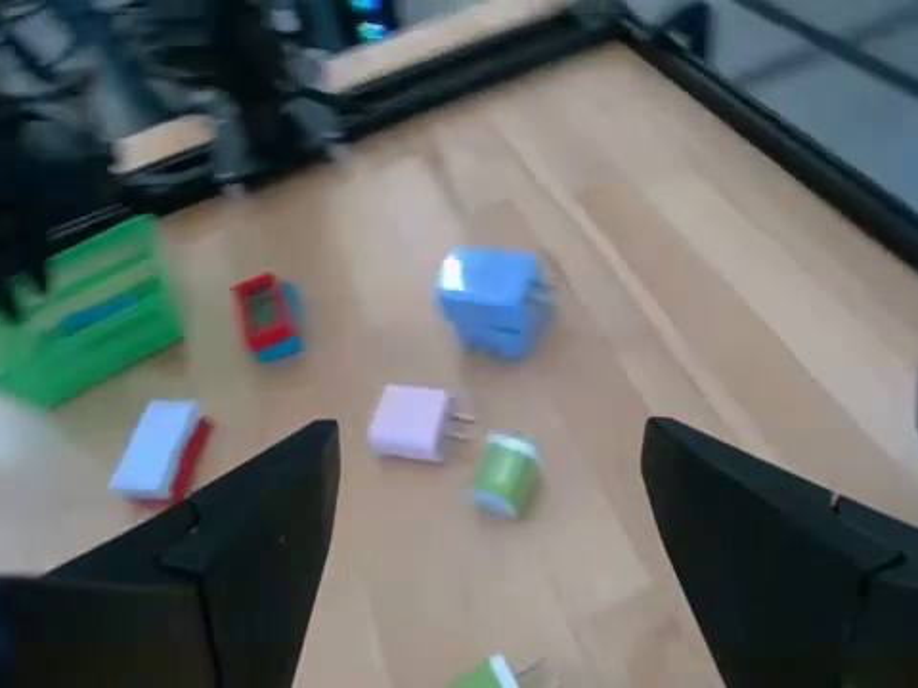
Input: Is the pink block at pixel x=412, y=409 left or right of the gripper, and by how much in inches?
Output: 1.2 inches to the left
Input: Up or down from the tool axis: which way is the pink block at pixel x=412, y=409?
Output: down
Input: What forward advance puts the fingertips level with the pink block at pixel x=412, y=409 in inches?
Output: 9.4 inches
